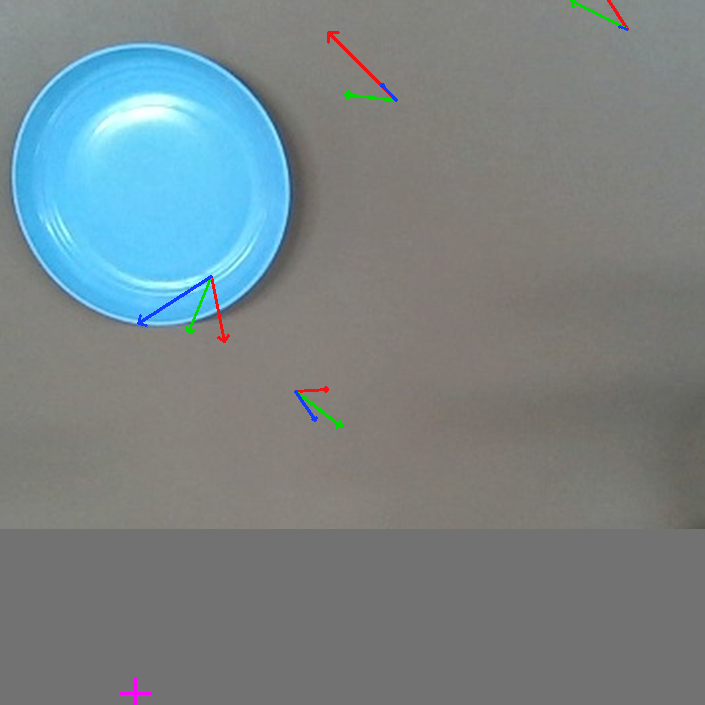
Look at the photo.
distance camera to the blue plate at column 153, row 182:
22 in
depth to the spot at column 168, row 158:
22 in
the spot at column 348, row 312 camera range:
23 in
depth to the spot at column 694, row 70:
22 in
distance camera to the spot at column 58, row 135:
22 in
